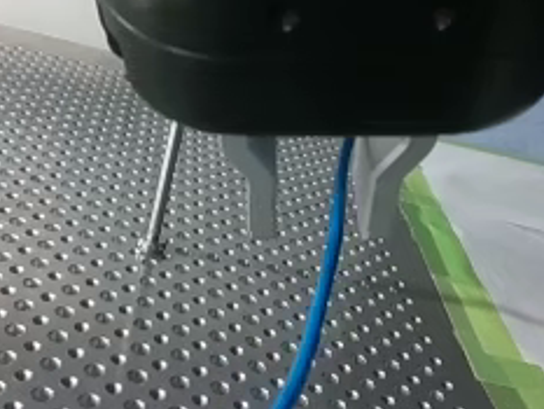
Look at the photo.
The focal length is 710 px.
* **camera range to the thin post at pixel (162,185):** 42 centimeters
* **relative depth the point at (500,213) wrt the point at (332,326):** 25 centimeters
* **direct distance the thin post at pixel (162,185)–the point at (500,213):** 38 centimeters
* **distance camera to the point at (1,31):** 74 centimeters
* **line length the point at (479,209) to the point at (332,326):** 30 centimeters
